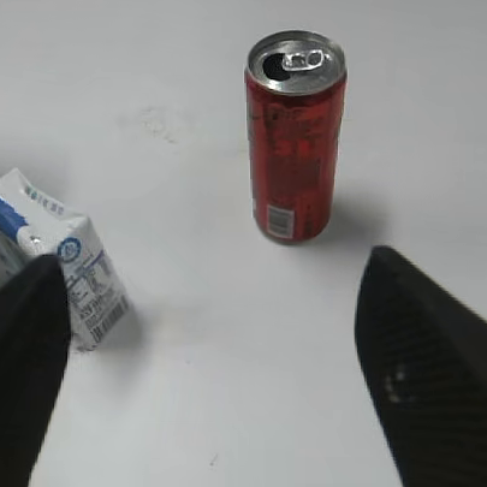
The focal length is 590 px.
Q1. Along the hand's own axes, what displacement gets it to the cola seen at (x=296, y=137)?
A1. right: 4.9 centimetres / down: 4.3 centimetres / forward: 20.7 centimetres

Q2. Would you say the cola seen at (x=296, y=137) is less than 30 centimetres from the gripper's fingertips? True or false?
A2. true

